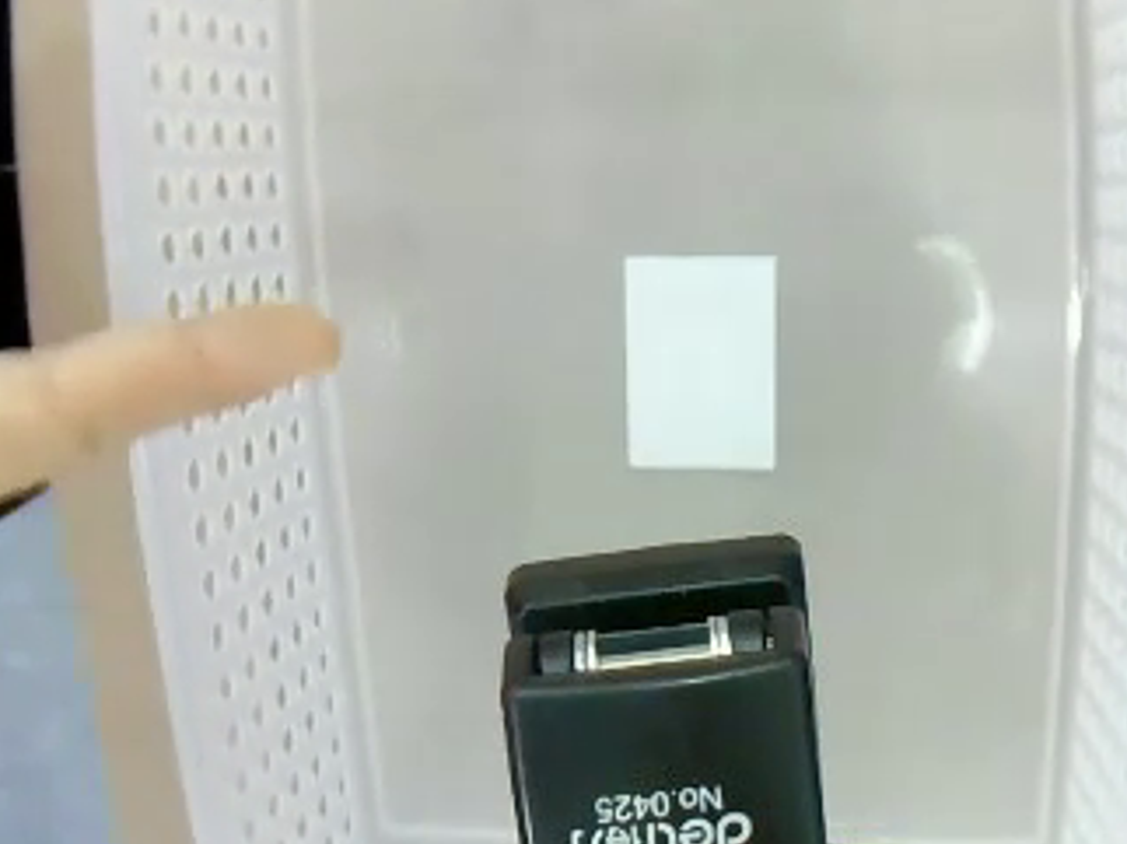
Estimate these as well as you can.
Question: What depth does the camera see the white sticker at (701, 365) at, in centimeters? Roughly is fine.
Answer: 30

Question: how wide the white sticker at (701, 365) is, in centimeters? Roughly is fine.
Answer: 3

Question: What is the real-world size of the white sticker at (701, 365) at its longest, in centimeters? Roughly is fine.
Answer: 5

